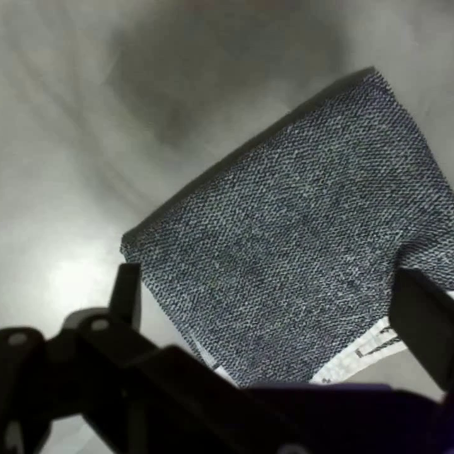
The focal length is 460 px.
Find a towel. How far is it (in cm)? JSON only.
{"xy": [272, 250], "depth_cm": 37.2}
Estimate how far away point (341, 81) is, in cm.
37.4
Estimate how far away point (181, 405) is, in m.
0.082
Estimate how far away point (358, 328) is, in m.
0.388
